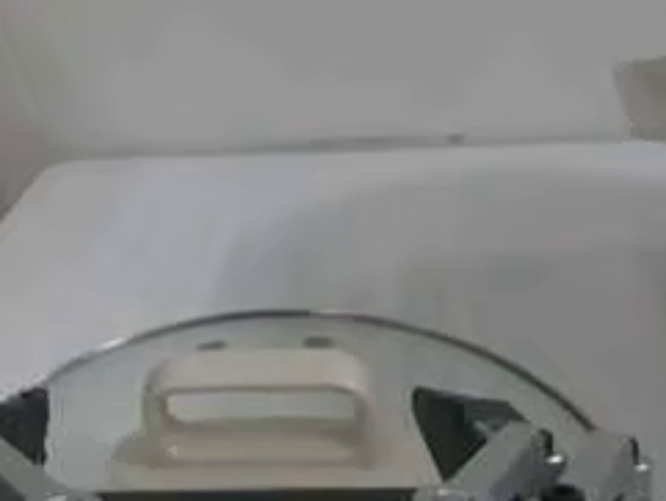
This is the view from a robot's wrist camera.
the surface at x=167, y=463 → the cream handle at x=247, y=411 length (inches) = 1.4
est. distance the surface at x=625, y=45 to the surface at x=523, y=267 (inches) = 9.2
